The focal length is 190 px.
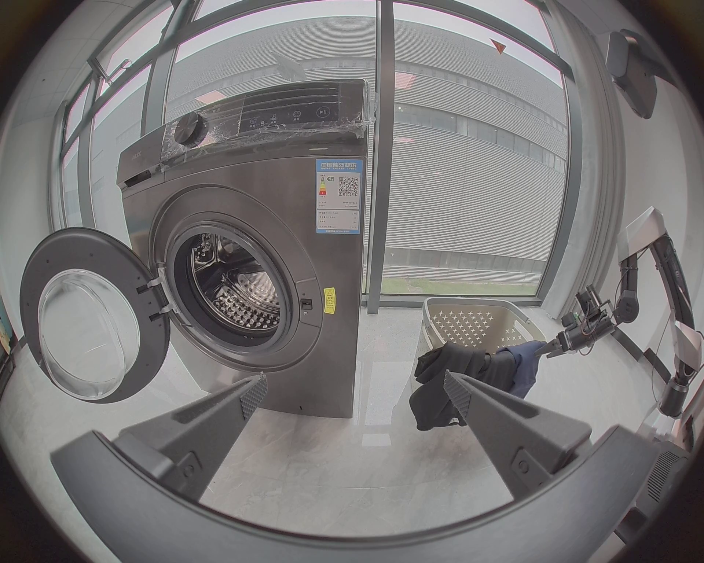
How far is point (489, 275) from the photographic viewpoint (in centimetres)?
119.2

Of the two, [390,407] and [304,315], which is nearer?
[304,315]

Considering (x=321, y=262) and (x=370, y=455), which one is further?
(x=370, y=455)

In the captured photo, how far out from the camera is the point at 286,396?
0.499 metres

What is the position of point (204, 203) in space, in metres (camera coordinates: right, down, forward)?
(-0.267, -0.141, 0.278)

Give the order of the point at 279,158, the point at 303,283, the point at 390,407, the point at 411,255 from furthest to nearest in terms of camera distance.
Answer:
the point at 411,255 > the point at 390,407 > the point at 303,283 > the point at 279,158

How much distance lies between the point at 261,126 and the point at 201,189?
0.156 m

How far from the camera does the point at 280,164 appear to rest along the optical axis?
0.243 m

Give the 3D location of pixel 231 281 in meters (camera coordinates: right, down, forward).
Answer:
(-0.473, 0.001, 0.682)

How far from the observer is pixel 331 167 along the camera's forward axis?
0.245 m

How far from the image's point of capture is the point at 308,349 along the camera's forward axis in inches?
16.02

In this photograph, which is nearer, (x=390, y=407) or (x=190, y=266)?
(x=190, y=266)

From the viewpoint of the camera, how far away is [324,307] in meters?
0.348

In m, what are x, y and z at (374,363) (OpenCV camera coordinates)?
(0.102, 0.360, 0.789)

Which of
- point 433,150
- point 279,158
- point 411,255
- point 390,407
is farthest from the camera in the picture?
point 411,255

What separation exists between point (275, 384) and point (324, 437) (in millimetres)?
244

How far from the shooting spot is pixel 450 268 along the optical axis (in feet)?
3.839

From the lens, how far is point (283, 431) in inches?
19.71

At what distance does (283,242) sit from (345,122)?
20.5cm

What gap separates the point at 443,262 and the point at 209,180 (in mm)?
1230

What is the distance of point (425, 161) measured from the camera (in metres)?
0.888

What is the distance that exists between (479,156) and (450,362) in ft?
3.758

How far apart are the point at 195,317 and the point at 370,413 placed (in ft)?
2.049
